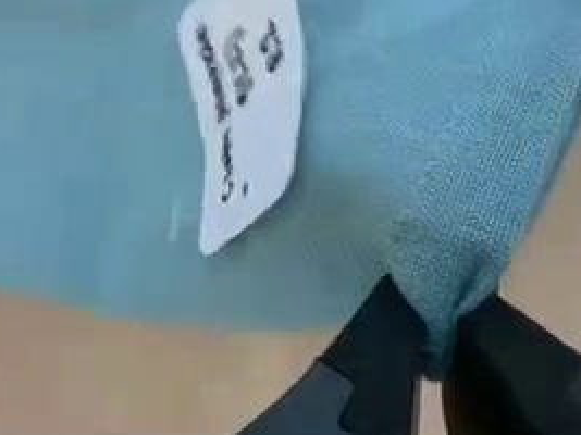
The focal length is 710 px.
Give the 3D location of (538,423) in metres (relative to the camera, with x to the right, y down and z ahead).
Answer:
(0.022, 0.018, 0.060)

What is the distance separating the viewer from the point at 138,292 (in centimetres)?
21.0

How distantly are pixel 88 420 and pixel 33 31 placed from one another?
0.12m

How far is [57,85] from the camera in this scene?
0.20m

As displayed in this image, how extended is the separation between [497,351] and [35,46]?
16.8cm

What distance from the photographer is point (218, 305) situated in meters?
0.21

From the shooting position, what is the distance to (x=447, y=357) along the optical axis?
3.01 inches

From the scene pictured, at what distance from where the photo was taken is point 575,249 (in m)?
0.18

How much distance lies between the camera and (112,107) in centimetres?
19.9

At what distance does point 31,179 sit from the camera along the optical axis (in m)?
0.21

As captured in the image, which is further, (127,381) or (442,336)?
(127,381)

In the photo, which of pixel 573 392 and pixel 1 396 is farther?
pixel 1 396

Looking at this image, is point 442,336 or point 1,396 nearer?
point 442,336

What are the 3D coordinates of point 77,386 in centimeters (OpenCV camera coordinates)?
(-6.4, 5.1, 22.2)

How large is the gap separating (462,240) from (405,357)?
1.06 inches

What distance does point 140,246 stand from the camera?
20.6cm

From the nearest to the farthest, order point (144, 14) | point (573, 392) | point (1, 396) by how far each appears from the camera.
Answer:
point (573, 392), point (144, 14), point (1, 396)

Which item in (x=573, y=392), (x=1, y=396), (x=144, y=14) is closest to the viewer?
(x=573, y=392)

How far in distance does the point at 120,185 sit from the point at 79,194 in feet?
0.04

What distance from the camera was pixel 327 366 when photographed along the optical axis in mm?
74

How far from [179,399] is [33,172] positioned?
0.08 meters

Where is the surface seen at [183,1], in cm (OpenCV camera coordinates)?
(-2.8, -5.8, 18.8)

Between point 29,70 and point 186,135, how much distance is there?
0.05 metres
